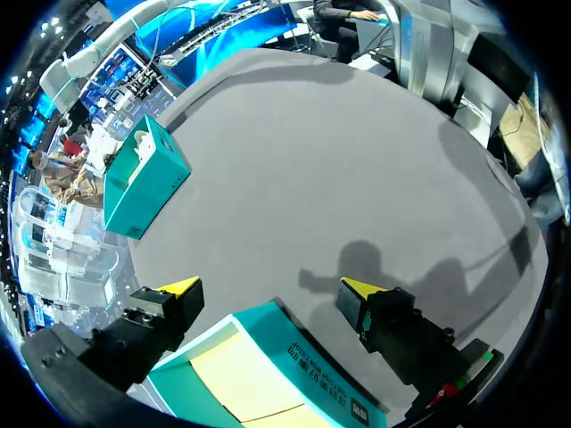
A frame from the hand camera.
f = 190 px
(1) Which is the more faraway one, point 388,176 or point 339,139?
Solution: point 339,139
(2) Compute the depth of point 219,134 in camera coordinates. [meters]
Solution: 0.504
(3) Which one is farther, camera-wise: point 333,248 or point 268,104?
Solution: point 268,104
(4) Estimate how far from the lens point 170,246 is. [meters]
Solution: 0.437
